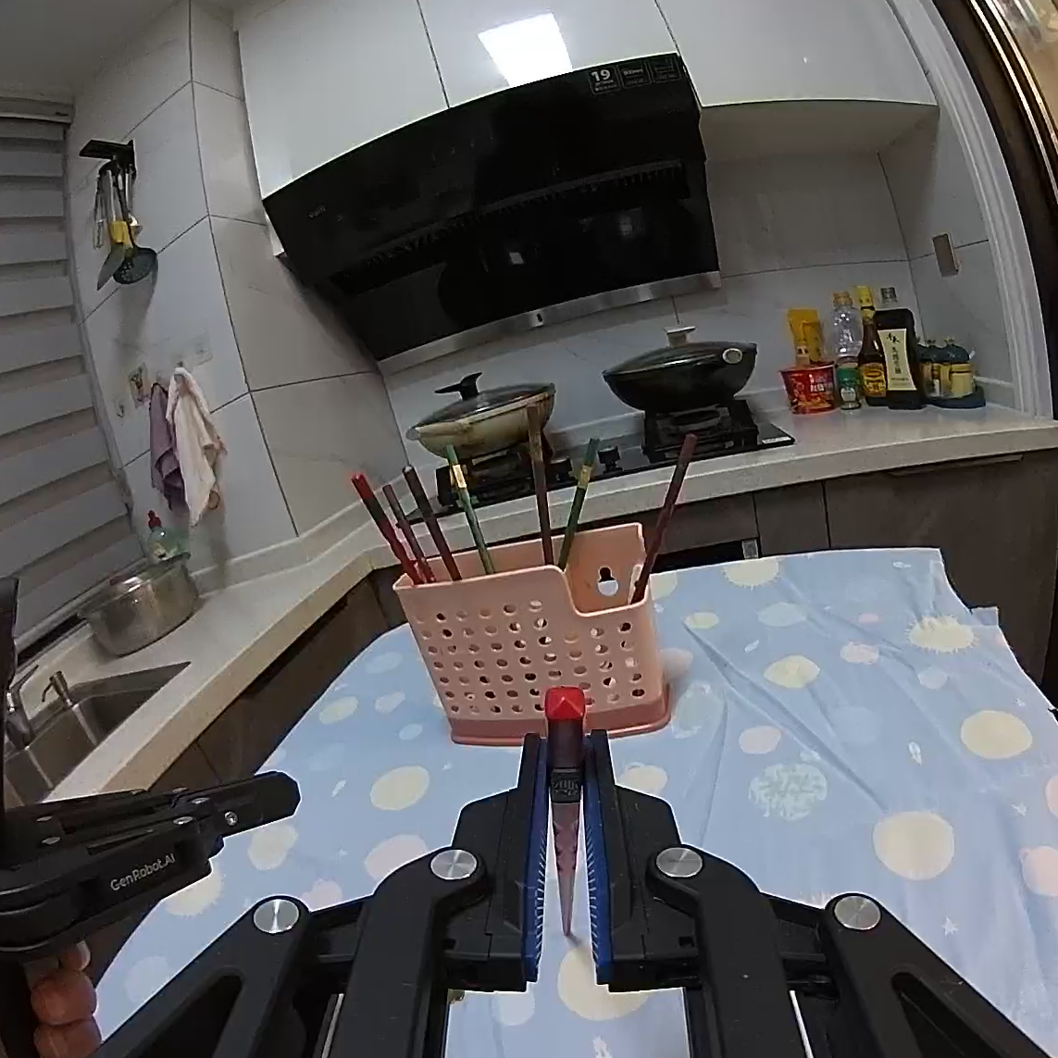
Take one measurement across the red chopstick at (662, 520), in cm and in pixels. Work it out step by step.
Physical size ≈ 12.9 cm
Edge pixels: (634, 602), (693, 433)
Size in the image = √((693 − 634)² + (602 − 433)²) = 179 px
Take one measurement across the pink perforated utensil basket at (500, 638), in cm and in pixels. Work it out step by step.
Physical size ≈ 13.1 cm
Edge pixels: (515, 542), (543, 709)
Size in the image = √((543 − 515)² + (709 − 542)²) = 169 px
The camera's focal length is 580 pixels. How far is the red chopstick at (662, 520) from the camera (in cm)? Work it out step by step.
Distance from the camera = focal length × physical size ÷ size in the image = 580 × 12.9 ÷ 179 = 41.8 cm
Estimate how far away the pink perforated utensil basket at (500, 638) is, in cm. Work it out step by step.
Distance from the camera = focal length × physical size ÷ size in the image = 580 × 13.1 ÷ 169 = 45.0 cm
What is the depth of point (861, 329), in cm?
110.1
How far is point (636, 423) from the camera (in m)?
1.37
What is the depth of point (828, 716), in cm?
38.1
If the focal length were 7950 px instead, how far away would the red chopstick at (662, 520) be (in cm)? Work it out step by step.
Distance from the camera = focal length × physical size ÷ size in the image = 7950 × 12.9 ÷ 179 = 572.9 cm
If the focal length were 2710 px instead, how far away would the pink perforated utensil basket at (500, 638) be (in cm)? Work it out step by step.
Distance from the camera = focal length × physical size ÷ size in the image = 2710 × 13.1 ÷ 169 = 210.1 cm
